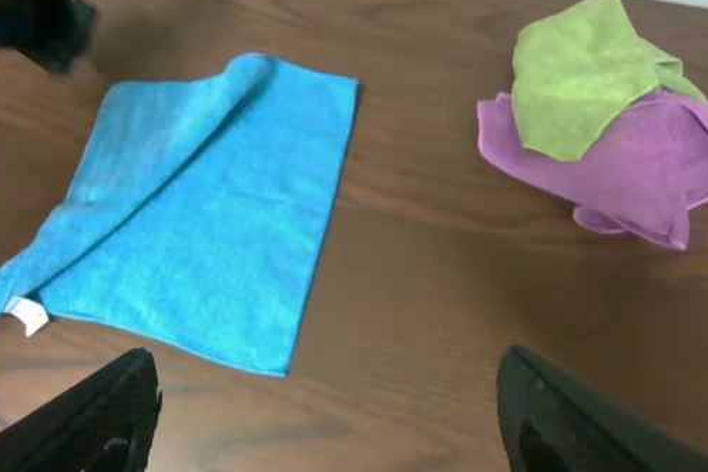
Should a centred tool travel away from or towards the left side of the frame to grab the purple cloth at [656, 170]?
away from
Gripper yanks the small white tag at [29, 310] sideways, camera view: which way does it go, right or left?
right
